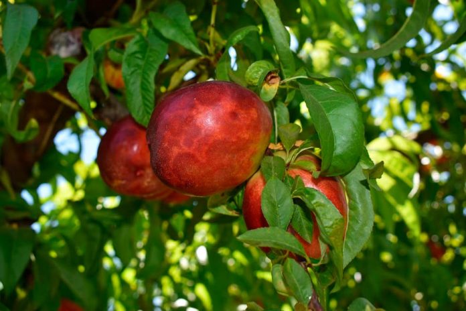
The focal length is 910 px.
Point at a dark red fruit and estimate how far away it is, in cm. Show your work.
Location: (207, 137)
Endpoints: (151, 163), (268, 109)
Size in pixels = sqrt((268 - 151)^2 + (163 - 109)^2) = 129 px
Real size: about 7.1 cm
Depth = focal length * real size / size in pixels = 910 * 7.1 / 129 = 50.1 cm
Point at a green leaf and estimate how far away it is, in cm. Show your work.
Location: (357, 213)
Endpoints: (345, 265), (359, 165)
Size in pixels = sqrt((359 - 345)^2 + (265 - 165)^2) = 101 px
Real size: about 5.6 cm
Depth = focal length * real size / size in pixels = 910 * 5.6 / 101 = 50.5 cm
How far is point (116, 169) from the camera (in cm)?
66.9
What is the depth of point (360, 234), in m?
0.502
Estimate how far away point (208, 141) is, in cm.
50.2
